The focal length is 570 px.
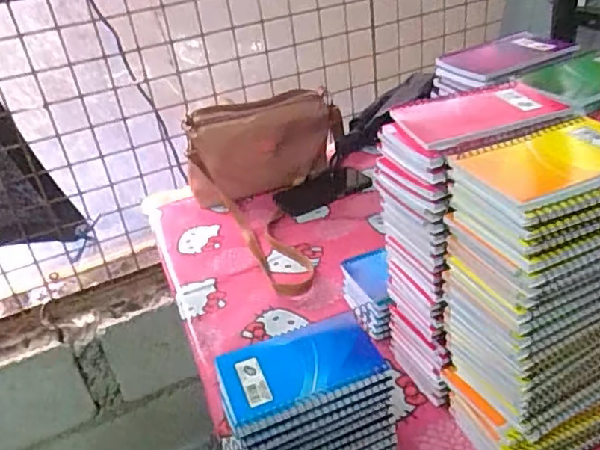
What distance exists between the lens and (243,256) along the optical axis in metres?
0.85

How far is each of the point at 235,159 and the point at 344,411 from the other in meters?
0.56

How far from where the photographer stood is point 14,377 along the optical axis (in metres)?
1.06

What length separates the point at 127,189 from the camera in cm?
104.6

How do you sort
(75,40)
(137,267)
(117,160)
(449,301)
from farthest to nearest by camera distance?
(137,267)
(117,160)
(75,40)
(449,301)

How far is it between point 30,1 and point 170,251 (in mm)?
438

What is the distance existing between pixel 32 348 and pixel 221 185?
1.579 feet

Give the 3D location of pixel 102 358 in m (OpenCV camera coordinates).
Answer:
(-0.384, 0.260, 1.114)

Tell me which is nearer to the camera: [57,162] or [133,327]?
[57,162]

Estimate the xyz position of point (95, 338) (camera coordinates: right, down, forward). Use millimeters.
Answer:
(-392, 217, 1097)

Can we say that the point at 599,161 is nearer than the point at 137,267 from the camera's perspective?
Yes

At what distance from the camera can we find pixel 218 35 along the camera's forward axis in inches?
38.79

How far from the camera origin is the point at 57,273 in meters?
1.06

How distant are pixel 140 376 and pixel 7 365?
0.24 metres

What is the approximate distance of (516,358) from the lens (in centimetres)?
42.3

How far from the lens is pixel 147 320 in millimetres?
1121

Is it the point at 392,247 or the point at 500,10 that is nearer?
the point at 392,247

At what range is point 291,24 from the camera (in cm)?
103.2

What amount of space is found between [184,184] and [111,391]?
1.457 feet

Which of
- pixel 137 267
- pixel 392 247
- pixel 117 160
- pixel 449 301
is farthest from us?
pixel 137 267

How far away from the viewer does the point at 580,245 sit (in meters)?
0.39

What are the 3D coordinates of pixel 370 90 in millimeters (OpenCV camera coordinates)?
(144, -271, 1147)

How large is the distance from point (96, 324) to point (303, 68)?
630 millimetres
